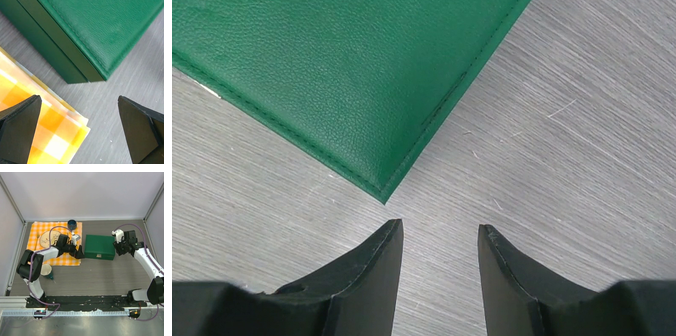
fingertip-to-box at (317, 66) distance = 9.6 cm
